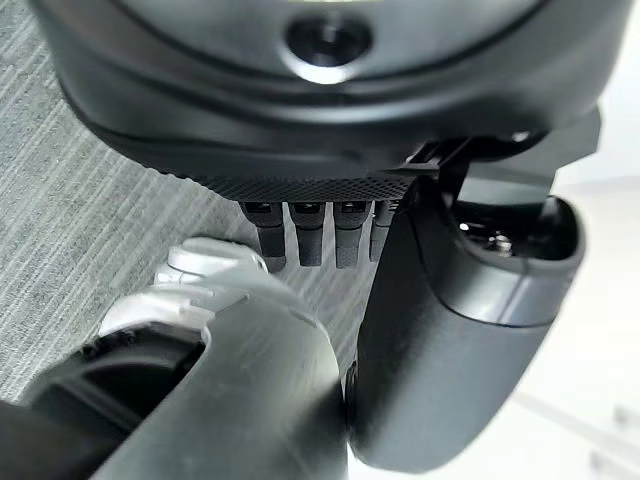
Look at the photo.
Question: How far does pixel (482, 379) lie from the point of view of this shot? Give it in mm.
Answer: Its depth is about 65 mm.

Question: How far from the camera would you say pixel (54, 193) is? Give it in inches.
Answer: Around 20.3 in.

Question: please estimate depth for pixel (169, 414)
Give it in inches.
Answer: Roughly 2.6 in.

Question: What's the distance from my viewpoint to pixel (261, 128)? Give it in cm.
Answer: Depth: 5.2 cm.

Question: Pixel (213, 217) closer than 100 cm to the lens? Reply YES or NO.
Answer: YES

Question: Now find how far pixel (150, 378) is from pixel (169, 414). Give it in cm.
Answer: approx 2.7 cm

